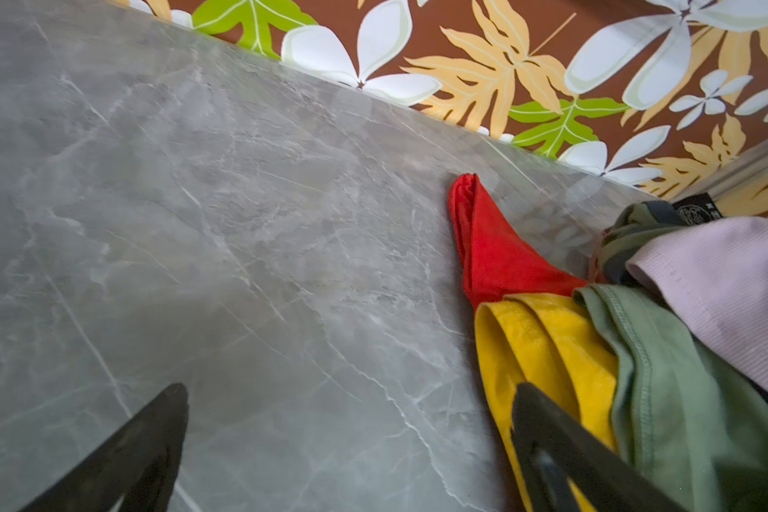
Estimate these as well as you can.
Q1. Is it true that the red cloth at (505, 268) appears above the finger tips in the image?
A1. yes

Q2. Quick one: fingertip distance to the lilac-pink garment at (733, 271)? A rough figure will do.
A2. 31 cm

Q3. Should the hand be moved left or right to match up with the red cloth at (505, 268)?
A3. right

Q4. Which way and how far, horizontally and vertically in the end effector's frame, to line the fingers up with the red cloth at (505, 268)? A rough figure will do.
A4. right by 15 cm; down by 8 cm

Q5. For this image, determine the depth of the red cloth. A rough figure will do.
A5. 30 cm

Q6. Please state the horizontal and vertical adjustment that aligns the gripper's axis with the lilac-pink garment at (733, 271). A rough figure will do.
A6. right by 28 cm; down by 5 cm

